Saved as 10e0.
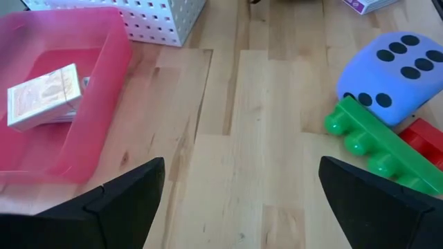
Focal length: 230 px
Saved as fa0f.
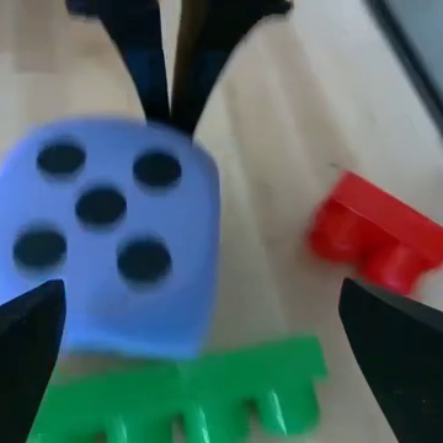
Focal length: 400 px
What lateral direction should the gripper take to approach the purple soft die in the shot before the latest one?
right
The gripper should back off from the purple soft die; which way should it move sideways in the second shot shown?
right
